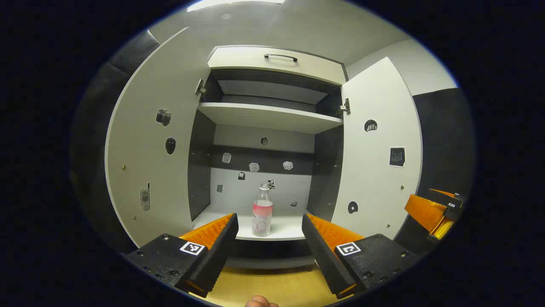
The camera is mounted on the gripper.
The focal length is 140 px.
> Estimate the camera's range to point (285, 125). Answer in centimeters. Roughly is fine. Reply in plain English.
Point (285, 125) lies at roughly 54 cm from the camera.
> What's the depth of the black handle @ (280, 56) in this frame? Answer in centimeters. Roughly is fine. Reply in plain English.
The range from the camera to the black handle @ (280, 56) is 36 cm.
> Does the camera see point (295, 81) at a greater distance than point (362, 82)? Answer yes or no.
yes
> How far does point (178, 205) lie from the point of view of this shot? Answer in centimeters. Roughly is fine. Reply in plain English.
The distance between the lens and point (178, 205) is 26 cm.
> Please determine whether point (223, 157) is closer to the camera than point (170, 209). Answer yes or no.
no
